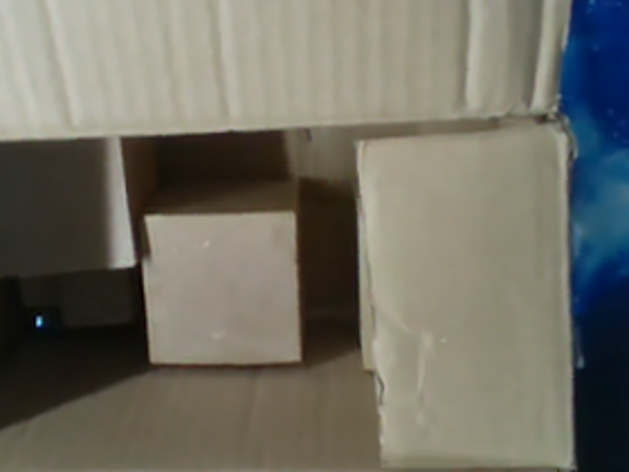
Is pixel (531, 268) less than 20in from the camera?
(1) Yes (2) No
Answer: 1
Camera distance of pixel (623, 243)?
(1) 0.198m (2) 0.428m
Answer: 2
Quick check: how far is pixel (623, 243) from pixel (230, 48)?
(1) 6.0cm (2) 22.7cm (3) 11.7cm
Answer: 2
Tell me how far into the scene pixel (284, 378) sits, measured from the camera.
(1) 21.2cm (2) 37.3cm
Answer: 2
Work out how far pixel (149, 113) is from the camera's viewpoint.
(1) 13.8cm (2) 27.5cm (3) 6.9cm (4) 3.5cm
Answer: 2
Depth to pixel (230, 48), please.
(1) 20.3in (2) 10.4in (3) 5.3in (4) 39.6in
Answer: 2
